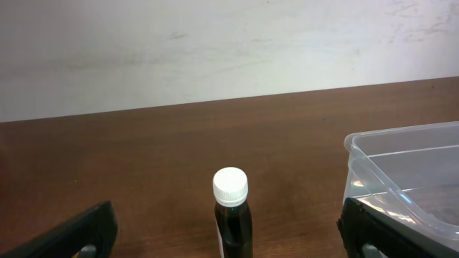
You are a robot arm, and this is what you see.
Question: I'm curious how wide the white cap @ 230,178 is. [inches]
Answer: Maybe 1.1in.

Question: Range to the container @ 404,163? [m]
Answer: About 0.299m.

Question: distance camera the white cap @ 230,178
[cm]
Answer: 20.0cm, roughly.

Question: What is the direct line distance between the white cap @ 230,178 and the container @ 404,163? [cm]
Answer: My estimate is 24.6cm.

